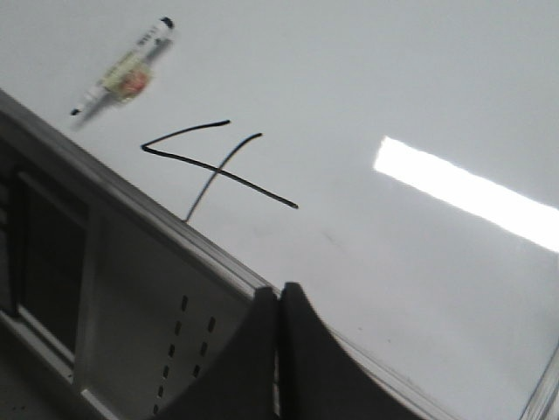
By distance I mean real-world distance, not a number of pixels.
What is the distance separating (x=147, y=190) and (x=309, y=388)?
352 mm

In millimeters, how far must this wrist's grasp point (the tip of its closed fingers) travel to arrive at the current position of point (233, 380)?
47

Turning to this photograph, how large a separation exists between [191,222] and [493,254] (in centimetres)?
24.9

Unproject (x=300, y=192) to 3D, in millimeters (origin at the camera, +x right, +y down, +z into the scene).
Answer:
(15, -7, 372)

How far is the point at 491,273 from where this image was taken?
0.332 m

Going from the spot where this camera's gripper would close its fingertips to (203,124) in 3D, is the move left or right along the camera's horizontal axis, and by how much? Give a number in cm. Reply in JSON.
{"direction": "left", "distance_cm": 7.7}

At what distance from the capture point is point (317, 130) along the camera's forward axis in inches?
15.33

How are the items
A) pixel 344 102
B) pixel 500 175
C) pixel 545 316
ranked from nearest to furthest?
1. pixel 545 316
2. pixel 500 175
3. pixel 344 102

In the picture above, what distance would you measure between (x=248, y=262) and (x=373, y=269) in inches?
4.05

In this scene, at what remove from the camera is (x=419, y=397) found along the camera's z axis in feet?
1.017

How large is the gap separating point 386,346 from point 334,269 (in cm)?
6.9

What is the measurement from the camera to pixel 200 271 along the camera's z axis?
0.369 metres

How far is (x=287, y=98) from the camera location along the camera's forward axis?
405 millimetres

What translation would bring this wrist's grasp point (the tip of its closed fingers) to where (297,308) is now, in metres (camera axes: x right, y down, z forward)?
(0.003, -0.007, -0.020)

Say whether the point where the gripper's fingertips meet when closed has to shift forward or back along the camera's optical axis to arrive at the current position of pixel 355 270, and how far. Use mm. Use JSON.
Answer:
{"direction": "forward", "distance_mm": 228}

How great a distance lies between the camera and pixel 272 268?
0.355m

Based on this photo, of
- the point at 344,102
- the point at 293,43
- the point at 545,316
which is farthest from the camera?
the point at 293,43

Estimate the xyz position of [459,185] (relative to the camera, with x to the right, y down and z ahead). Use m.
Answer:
(0.146, -0.012, 0.356)

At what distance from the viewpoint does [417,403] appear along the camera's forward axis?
12.16 inches

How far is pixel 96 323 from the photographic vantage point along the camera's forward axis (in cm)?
59.5

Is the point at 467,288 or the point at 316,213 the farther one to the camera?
the point at 316,213

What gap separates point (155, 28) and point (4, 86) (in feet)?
0.587

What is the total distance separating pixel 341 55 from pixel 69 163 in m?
0.279

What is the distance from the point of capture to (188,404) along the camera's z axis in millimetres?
64

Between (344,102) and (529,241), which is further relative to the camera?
(344,102)

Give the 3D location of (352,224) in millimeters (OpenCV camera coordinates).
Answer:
(58, 20, 358)
